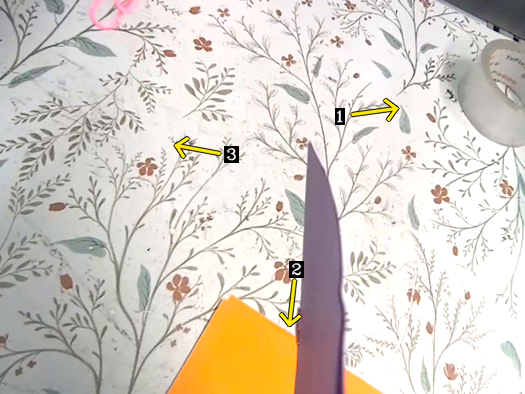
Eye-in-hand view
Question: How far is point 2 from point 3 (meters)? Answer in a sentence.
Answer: Point 2 and point 3 sit about 0.156m from each other.

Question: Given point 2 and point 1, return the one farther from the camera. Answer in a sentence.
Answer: Between point 2 and point 1, the one lying at greater depth is point 1.

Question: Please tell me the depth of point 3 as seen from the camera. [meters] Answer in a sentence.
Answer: Point 3 sits 0.387m from the camera.

